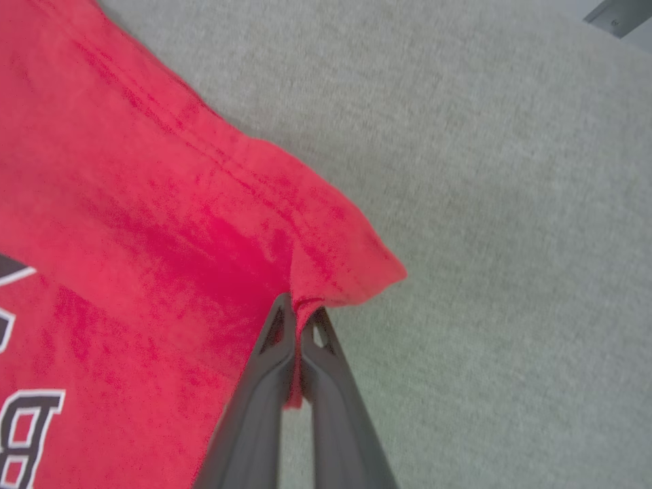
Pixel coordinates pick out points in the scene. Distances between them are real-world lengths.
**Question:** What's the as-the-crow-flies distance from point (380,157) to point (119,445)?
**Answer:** approximately 17.6 cm

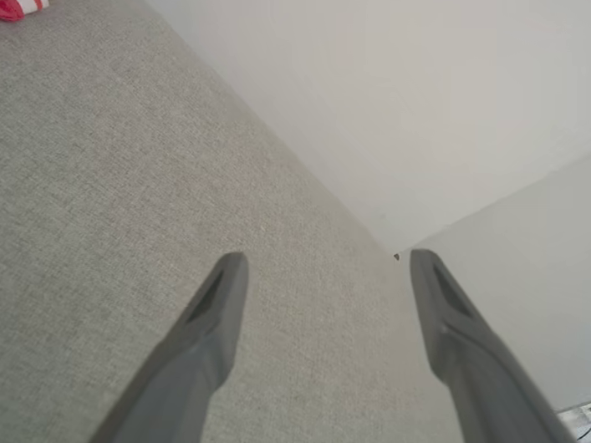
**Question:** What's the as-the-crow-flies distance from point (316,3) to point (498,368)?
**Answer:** approximately 56.1 cm

